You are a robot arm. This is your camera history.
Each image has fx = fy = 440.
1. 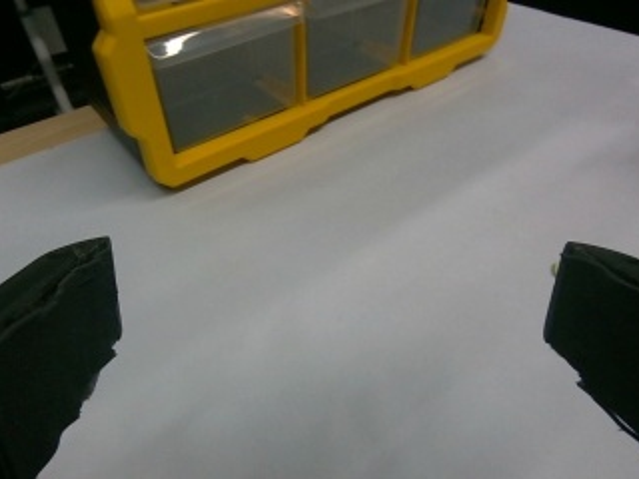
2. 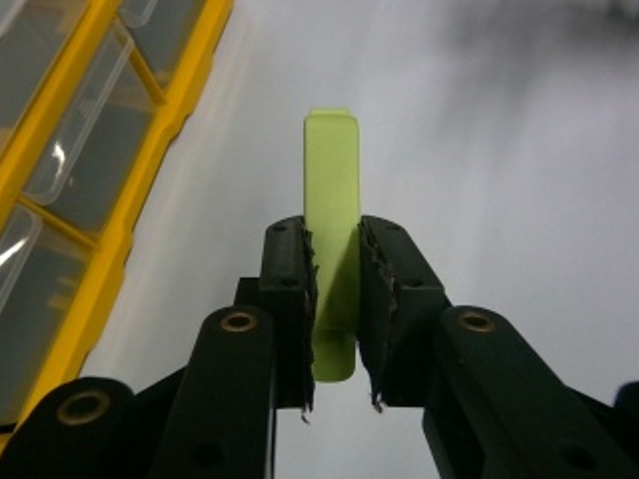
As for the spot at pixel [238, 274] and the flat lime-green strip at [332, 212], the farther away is the spot at pixel [238, 274].
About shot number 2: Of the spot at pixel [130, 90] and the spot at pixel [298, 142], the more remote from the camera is the spot at pixel [298, 142].
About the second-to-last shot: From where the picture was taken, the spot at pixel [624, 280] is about 8 cm away.
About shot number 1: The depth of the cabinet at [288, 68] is 33 cm.
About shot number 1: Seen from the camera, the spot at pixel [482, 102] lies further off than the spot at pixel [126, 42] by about 18 cm.
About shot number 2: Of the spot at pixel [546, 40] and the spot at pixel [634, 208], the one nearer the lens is the spot at pixel [634, 208].
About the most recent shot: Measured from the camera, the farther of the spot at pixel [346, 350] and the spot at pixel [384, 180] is the spot at pixel [384, 180].
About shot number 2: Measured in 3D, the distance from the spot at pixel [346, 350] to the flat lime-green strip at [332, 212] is 3 cm.
